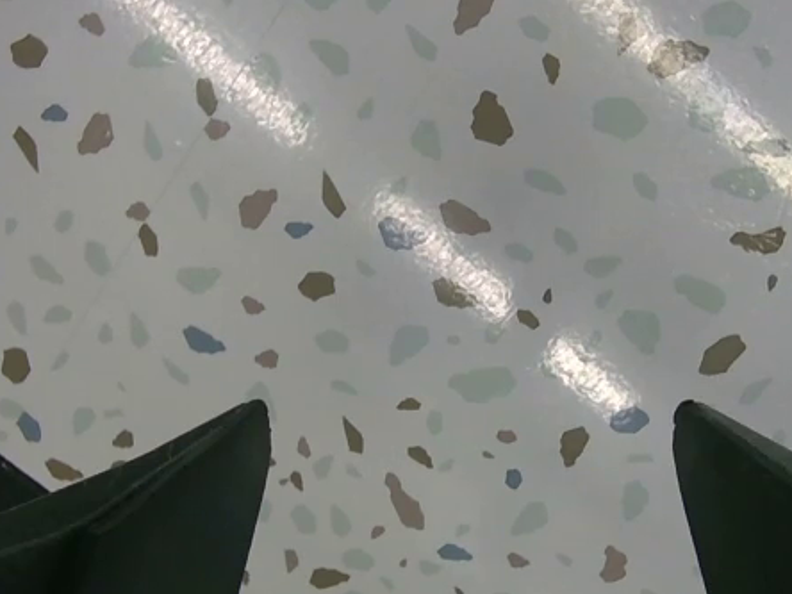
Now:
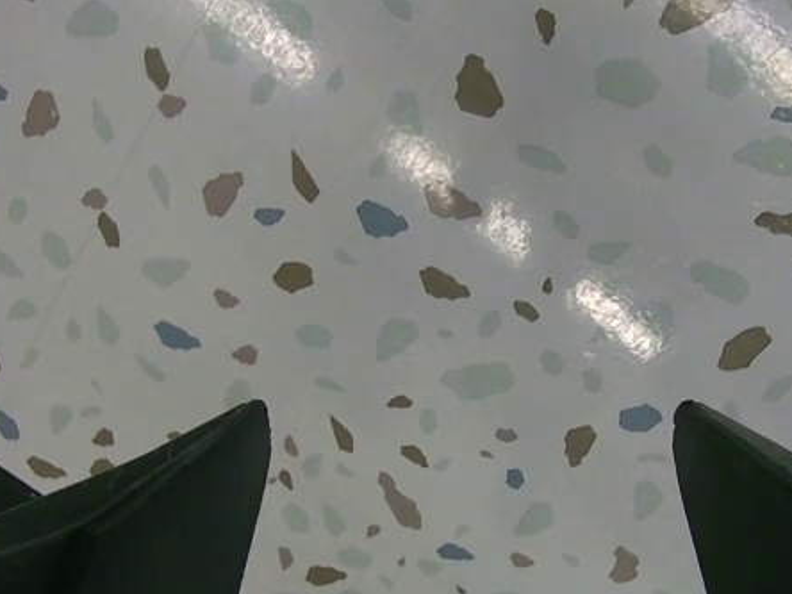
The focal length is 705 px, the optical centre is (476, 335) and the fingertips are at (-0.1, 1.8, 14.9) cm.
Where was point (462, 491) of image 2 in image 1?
[464, 491]
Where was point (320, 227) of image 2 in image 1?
[344, 240]
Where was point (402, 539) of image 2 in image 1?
[404, 540]
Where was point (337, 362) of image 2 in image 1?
[352, 366]
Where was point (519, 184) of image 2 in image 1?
[525, 204]
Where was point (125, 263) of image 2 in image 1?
[161, 271]
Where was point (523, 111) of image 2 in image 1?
[530, 140]
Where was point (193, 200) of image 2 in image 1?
[230, 214]
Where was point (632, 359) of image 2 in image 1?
[623, 364]
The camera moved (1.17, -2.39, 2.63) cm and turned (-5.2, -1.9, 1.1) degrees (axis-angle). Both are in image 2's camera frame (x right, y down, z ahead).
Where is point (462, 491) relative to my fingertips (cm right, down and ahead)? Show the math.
Same point in image 1: (464, 491)
Lens distortion: small
Without the rotation = (464, 491) rotated by (5.2, 1.9, -1.1) degrees = (490, 425)
Shift in y = 425 - 491 = -66 px
Pixels from centre = 425 - 335 = 90 px
Depth = (focal length · move down - pixels from centre · move ahead) / shift = (705 · (-2.39) - 90 · 2.63) / (-66) = (-1684.95 - 236.7) / (-66) = -1921.65 / (-66) = 29.1 cm
Right of the camera = (x - centre x) · depth / focal length = (462 - 476) · 29.1 / 705 = -0.6 cm
Down from the camera = (y - centre y) · depth / focal length = (491 - 335) · 29.1 / 705 = 6.4 cm
From the fingertips = (right, down, depth) - fingertips = (-0.6, 6.4, 29.1) - (-0.1, 1.8, 14.9) = (-0.5, 4.6, 14.2) cm
Between the fingers? no
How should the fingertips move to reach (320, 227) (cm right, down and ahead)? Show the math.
Same point in image 1: (344, 240)
Lens distortion: small
Without the rotation = (344, 240) rotated by (5.2, 1.9, -1.1) degrees = (364, 177)
Shift in y = 177 - 227 = -50 px
Pixels from centre = 177 - 335 = -158 px
Depth = (focal length · move down - pixels from centre · move ahead) / shift = (705 · (-2.39) - (-158) · 2.63) / (-50) = (-1684.95 - (-415.54)) / (-50) = -1269.41 / (-50) = 25.4 cm
Right of the camera = (x - centre x) · depth / focal length = (320 - 476) · 25.4 / 705 = -5.6 cm
Down from the camera = (y - centre y) · depth / focal length = (227 - 335) · 25.4 / 705 = -3.9 cm
From the fingertips = (right, down, depth) - fingertips = (-5.6, -3.9, 25.4) - (-0.1, 1.8, 14.9) = (-5.5, -5.7, 10.5) cm
Between the fingers? no
